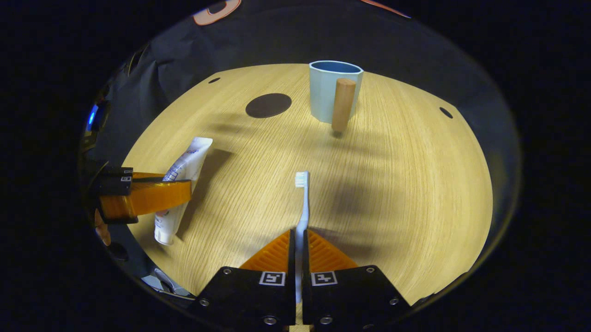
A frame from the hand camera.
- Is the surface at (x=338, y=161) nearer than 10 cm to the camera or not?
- No.
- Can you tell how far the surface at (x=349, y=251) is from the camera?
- Estimated at 13.8 cm.
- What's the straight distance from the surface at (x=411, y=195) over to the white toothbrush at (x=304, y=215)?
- It comes to 15.7 cm.
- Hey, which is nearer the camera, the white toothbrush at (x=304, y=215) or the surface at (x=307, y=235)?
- The surface at (x=307, y=235) is closer.
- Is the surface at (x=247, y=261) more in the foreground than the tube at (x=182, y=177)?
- Yes.
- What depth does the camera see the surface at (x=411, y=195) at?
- I'd say 16.4 cm.
